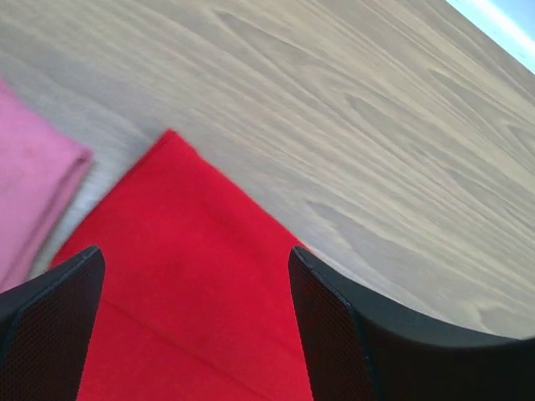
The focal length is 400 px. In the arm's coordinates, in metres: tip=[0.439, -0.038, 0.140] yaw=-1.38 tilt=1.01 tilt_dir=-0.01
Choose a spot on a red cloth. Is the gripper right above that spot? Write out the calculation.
Red cloth: pixel (195, 361)
Going straight down, the gripper lands at: (146, 252)
Offset right in the picture ≈ 0.035 m
Offset up in the picture ≈ -0.073 m
Picture right, in the arm's axes = (cos(yaw), sin(yaw)) = (cos(-1.38), sin(-1.38)) = (0.190, -0.982)
Picture up, in the arm's axes = (-sin(yaw), cos(yaw)) = (0.982, 0.190)
Move = offset right × picture right + offset up × picture up = 0.035 × (0.190, -0.982) + (-0.073) × (0.982, 0.190) = (-0.065, -0.048) m
Goal = tip + move = (0.439, -0.038) + (-0.065, -0.048) = (0.374, -0.086) m
Length of the move = √((-0.065)² + (-0.048)²) = 0.081 m
Lined up (within 0.02 m)? 0.081 ≥ 0.02, so no
